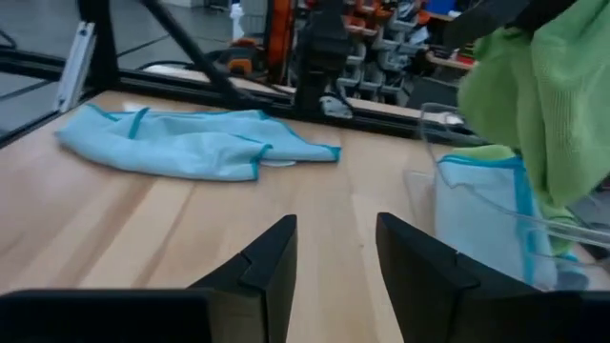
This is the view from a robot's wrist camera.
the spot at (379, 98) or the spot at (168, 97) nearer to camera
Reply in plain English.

The closer one is the spot at (168, 97).

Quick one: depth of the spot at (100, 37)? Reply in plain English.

That's 49.6 centimetres.

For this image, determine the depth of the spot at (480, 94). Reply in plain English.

29.8 centimetres from the camera.

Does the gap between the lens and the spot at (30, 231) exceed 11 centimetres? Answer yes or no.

yes

